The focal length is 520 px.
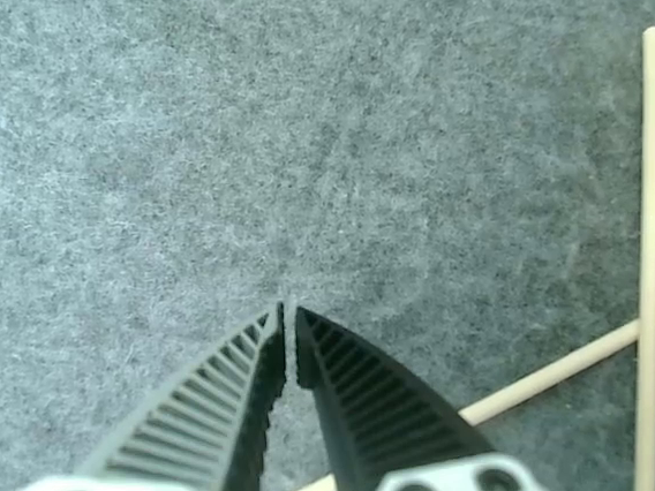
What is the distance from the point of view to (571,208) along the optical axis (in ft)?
0.554

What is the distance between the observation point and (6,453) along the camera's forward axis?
16.8cm

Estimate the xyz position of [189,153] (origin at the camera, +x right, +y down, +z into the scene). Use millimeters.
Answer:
(-46, -31, 173)

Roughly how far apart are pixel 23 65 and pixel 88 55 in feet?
0.073

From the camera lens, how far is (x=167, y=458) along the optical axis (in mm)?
82

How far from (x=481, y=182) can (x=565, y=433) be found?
0.083 metres

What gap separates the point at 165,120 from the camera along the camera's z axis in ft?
0.569

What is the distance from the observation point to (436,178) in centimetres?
17.0

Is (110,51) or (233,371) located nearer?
(233,371)

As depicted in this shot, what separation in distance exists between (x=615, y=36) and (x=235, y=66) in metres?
0.126

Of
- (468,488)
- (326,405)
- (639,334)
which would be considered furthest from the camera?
(639,334)

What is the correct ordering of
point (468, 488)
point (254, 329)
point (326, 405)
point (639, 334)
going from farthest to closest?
point (639, 334) → point (254, 329) → point (326, 405) → point (468, 488)

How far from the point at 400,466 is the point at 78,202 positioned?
0.462 feet

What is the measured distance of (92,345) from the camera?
17.0cm

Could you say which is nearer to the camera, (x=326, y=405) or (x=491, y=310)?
(x=326, y=405)

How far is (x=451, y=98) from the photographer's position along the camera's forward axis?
17.1cm

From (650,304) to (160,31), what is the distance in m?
0.180

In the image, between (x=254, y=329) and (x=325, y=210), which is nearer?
(x=254, y=329)

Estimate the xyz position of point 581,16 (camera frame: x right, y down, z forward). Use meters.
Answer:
(0.084, -0.076, 0.172)

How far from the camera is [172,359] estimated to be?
16.9cm

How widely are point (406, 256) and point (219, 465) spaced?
10.3 centimetres

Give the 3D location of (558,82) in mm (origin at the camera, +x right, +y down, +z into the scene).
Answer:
(76, -54, 171)

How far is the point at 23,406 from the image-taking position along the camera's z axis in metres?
0.169
